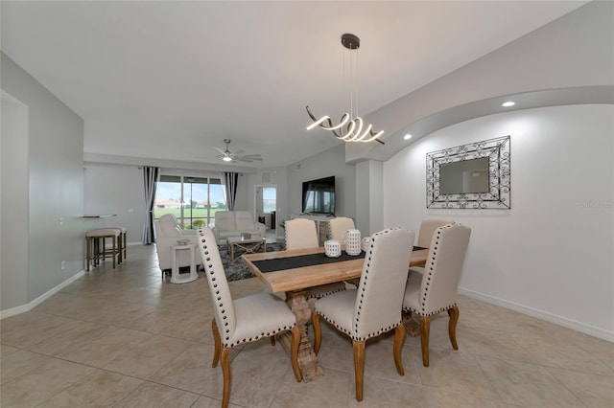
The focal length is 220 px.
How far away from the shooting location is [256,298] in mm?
1747

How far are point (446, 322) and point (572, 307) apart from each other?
3.85 feet

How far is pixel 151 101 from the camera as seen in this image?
10.1ft

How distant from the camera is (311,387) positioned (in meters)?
1.48

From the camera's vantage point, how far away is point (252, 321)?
4.64 ft

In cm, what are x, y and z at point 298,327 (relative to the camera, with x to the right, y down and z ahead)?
(-6, 92, 165)

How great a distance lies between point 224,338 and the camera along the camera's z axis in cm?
132

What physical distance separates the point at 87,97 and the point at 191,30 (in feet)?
7.60

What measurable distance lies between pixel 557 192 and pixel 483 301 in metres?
1.47

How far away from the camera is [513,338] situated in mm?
2004

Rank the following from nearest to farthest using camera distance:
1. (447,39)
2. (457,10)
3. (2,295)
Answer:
(457,10) < (447,39) < (2,295)

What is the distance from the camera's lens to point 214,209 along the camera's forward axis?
8.18m

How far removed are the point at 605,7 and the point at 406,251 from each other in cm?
221

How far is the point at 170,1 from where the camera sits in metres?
1.55

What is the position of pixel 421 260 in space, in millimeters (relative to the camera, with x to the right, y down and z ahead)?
(1008, 502, 1948)

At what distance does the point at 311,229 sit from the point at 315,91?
1.73 metres

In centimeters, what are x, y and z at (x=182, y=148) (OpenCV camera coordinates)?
(-317, -141, 566)

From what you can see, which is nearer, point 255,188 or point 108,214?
point 108,214

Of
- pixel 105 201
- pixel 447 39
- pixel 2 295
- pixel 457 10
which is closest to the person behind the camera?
pixel 457 10

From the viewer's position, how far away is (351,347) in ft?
6.30

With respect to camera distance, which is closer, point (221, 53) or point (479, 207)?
point (221, 53)

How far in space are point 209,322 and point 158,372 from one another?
69 cm

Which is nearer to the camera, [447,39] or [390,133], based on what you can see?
[447,39]
